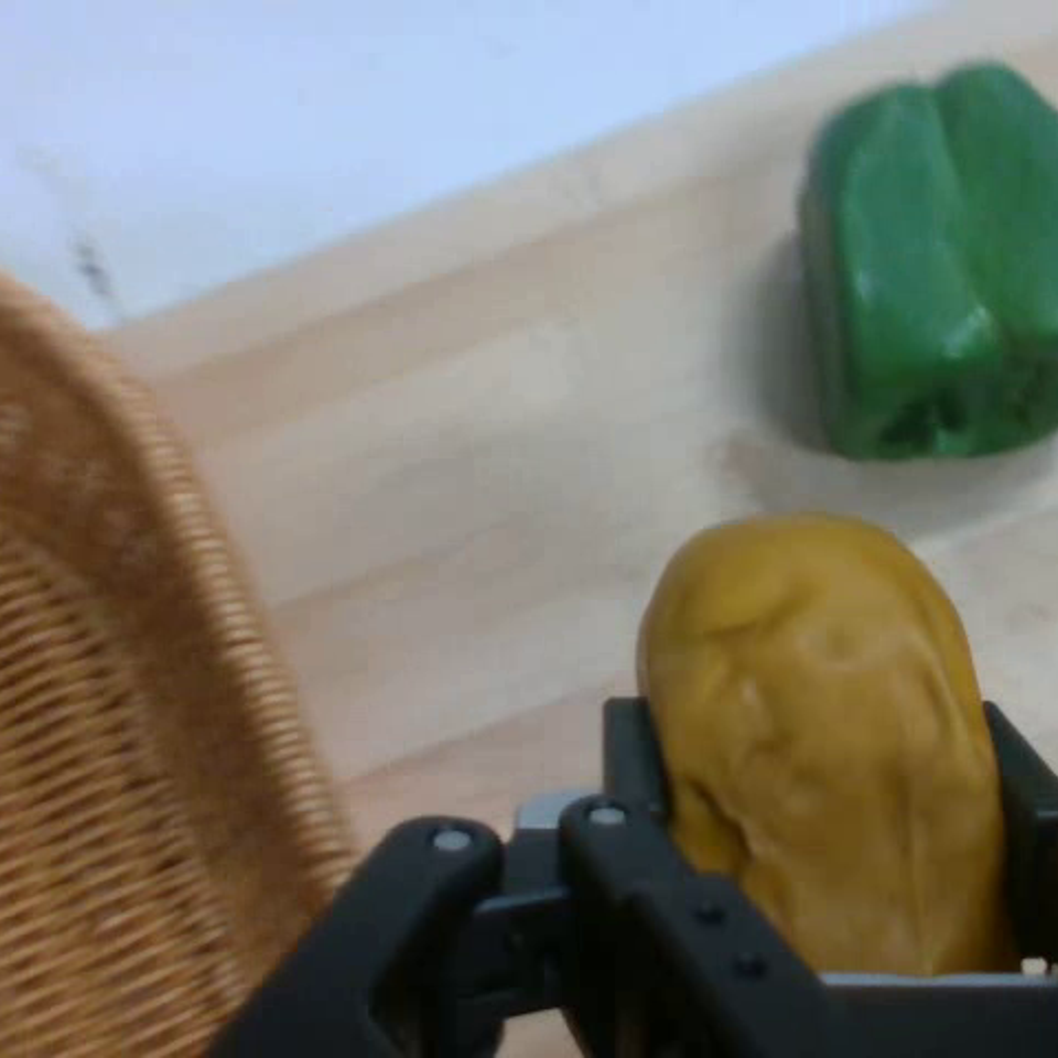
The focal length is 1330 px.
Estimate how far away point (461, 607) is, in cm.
33.5
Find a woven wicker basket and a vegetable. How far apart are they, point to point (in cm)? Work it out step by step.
Woven wicker basket: pixel (111, 836), depth ≈ 31.8 cm
Vegetable: pixel (973, 320), depth ≈ 28.2 cm
Offset in the image plane ≈ 22.6 cm
Depth offset = 31.8 − 28.2 = 3.6 cm
Distance = √(offset in the image plane² + depth offset²) = √(22.6² + 3.6²) = 22.9 cm
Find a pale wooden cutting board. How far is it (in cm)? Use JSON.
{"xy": [463, 419], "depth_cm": 34.9}
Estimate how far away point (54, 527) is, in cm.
33.2
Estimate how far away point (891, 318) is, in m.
0.285
